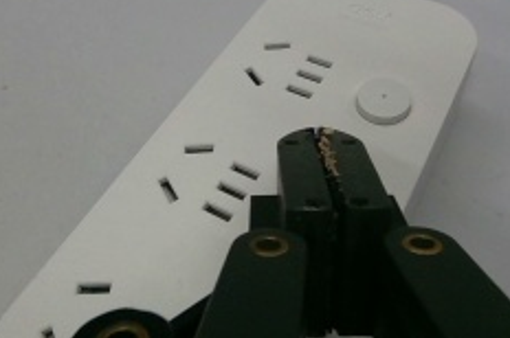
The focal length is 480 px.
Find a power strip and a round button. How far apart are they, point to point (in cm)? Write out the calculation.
Power strip: at (346, 60), depth ≈ 13.9 cm
Round button: at (385, 102), depth ≈ 12.7 cm
Gap in the image plane ≈ 1.6 cm
Depth gap = 13.9 - 12.7 = 1.2 cm
Total distance = sqrt(gap in the image plane^2 + depth gap^2) = sqrt(1.6^2 + 1.2^2) = 2.0 cm
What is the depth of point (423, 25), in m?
0.146
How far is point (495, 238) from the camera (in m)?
0.139
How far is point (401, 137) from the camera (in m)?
0.123
